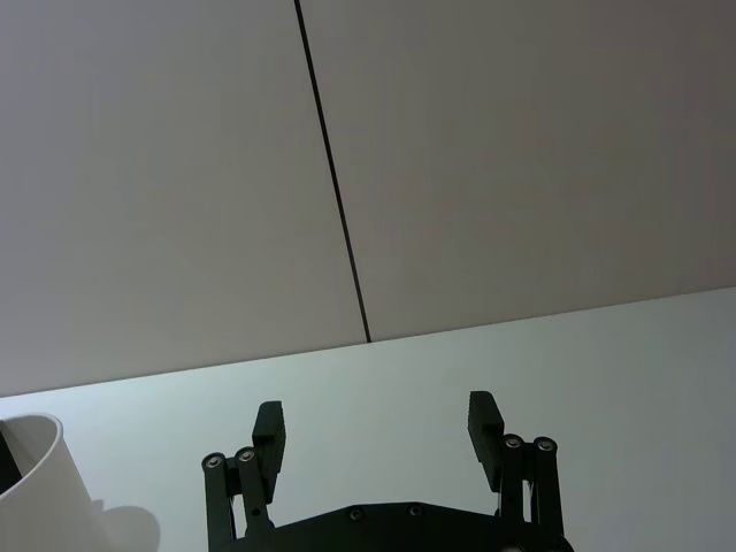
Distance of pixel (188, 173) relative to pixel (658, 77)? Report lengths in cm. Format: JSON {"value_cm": 42.3}
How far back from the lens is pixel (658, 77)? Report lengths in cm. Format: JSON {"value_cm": 37.9}
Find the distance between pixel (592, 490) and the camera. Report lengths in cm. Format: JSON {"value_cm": 30.0}
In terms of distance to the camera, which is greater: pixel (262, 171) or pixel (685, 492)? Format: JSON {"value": "pixel (262, 171)"}
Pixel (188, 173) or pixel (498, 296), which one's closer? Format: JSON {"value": "pixel (188, 173)"}
